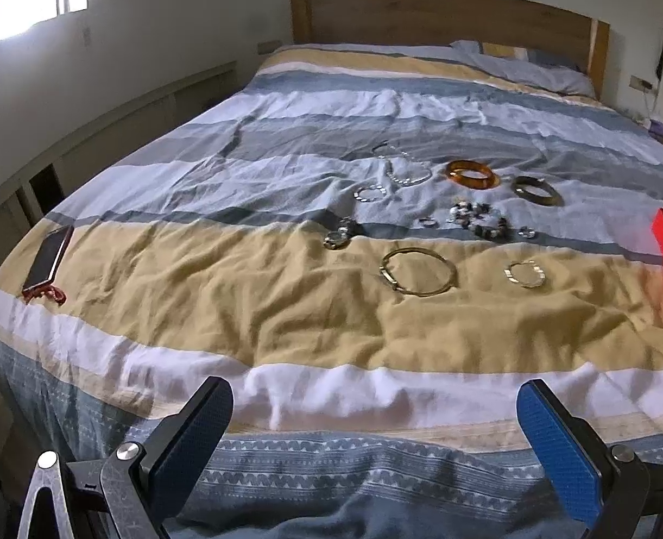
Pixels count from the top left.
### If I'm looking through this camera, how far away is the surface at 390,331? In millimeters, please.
258

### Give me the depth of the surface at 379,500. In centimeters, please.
14.8

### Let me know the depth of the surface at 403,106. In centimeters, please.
77.9

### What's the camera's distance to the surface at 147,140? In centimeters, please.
138.2

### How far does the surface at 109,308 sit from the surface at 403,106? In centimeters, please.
78.3

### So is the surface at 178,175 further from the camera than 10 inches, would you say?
Yep.

